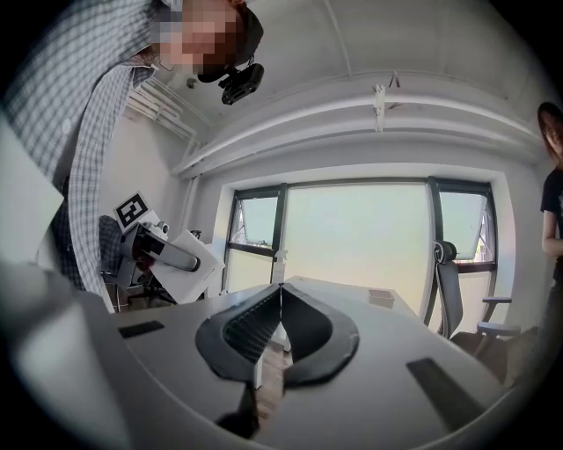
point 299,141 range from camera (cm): 118
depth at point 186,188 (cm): 216
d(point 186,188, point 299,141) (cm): 221
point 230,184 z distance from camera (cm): 181
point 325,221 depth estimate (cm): 141
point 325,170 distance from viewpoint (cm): 122
